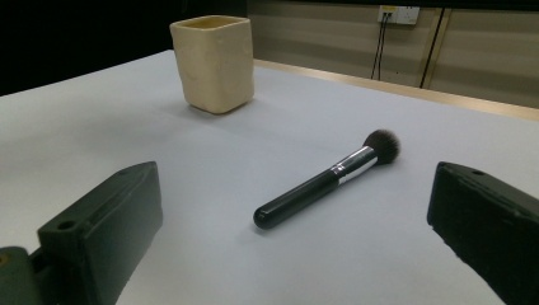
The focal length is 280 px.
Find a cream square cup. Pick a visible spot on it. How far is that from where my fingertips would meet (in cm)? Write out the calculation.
Where the fingertips would meet: pixel (290, 168), depth: about 11.2 cm
Cream square cup: pixel (212, 40), depth: about 30.9 cm
Forward = object depth - fingertip depth = 30.9 - 11.2 = 19.7 cm
Right of the fingertips: about -7.2 cm
Down from the fingertips: about -13.2 cm
Total distance = sqrt(forward^2 + right^2 + down^2) = sqrt(19.7^2 + (-7.2)^2 + (-13.2)^2) = 24.8 cm
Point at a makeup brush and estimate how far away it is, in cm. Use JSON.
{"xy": [379, 151], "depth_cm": 25.9}
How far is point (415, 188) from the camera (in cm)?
23.8
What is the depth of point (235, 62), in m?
0.344
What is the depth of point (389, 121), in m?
0.338
